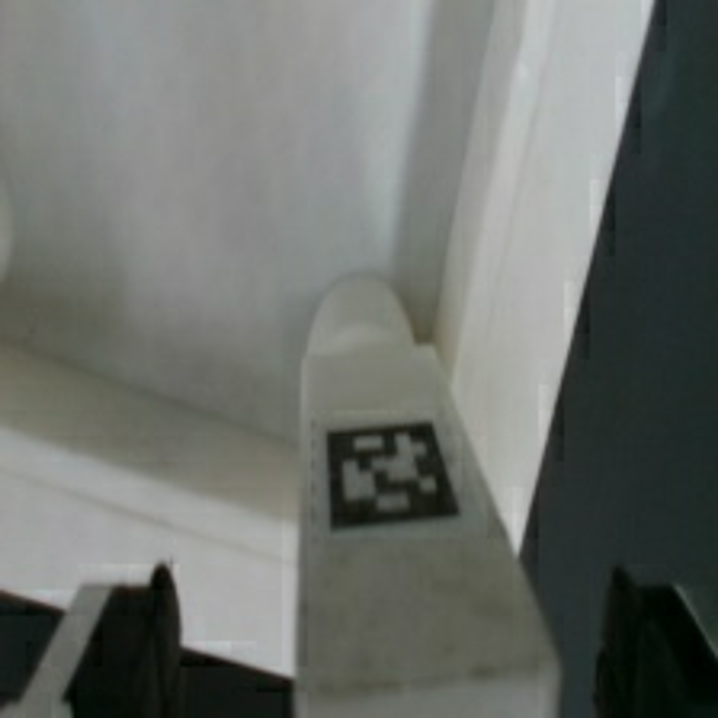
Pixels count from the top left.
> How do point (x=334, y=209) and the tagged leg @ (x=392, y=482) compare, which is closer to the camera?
tagged leg @ (x=392, y=482)
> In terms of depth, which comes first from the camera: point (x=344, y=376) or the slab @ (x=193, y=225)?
point (x=344, y=376)
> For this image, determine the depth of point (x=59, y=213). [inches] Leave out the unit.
5.5
